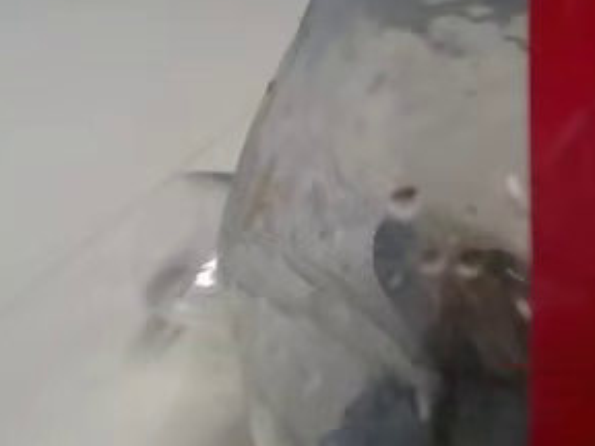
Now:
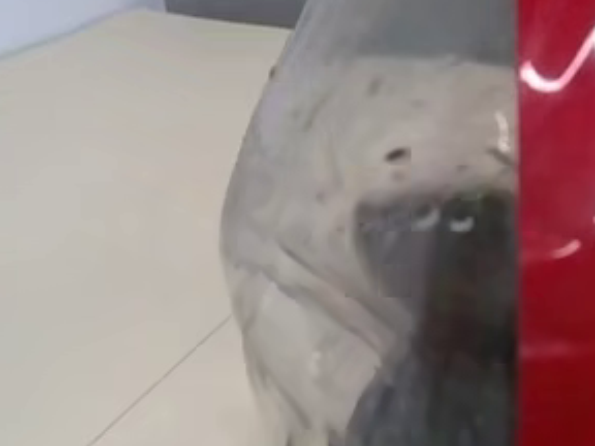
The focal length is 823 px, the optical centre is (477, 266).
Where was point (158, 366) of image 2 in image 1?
[9, 293]
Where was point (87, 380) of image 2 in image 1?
out of view
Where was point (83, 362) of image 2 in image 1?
out of view
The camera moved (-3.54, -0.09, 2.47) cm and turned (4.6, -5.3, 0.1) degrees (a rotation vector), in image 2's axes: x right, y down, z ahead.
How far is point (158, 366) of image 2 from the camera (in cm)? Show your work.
In image 1: (9, 293)
Lens distortion: too large to triangulate
Depth ≈ 34.0 cm
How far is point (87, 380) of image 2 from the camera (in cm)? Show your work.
In image 1: out of view, so can't triangulate
Depth ≈ 33.2 cm
